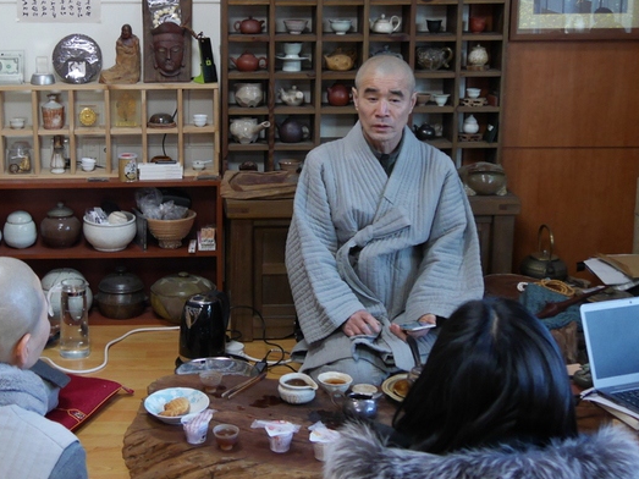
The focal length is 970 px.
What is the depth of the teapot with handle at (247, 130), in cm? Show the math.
Opposite edges: (229, 125), (270, 125)
Actual size ≈ 18.7 cm
Size in the image = 270 - 229 = 41 px
Depth = focal length * actual size / size in the image = 970 * 18.7 / 41 = 442.4 cm
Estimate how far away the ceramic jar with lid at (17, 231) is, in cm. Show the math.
Opposite edges: (20, 210), (19, 248)
Actual size ≈ 17.6 cm
Size in the image = sqrt((20 - 19)^2 + (248 - 210)^2) = 38 px
Depth = focal length * actual size / size in the image = 970 * 17.6 / 38 = 449.3 cm
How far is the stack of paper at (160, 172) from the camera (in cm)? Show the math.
Opposite edges: (139, 171), (183, 171)
Actual size ≈ 19.9 cm
Size in the image = 183 - 139 = 44 px
Depth = focal length * actual size / size in the image = 970 * 19.9 / 44 = 438.7 cm
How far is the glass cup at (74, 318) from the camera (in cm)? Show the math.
Opposite edges: (74, 277), (74, 359)
Actual size ≈ 34.7 cm
Size in the image = 359 - 277 = 82 px
Depth = focal length * actual size / size in the image = 970 * 34.7 / 82 = 410.5 cm
